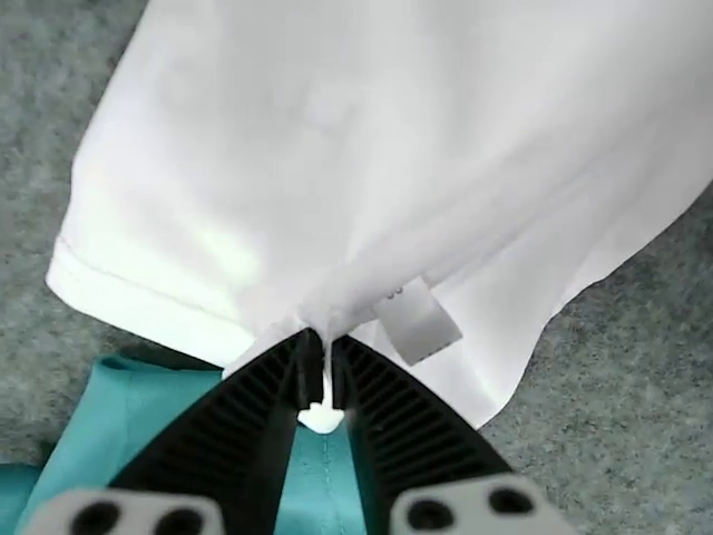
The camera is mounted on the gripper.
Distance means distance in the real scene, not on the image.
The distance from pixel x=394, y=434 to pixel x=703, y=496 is 0.18 m.
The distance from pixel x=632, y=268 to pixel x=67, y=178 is 0.18 m.
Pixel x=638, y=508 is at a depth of 0.20 m.
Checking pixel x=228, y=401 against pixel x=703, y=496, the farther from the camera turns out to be pixel x=703, y=496.
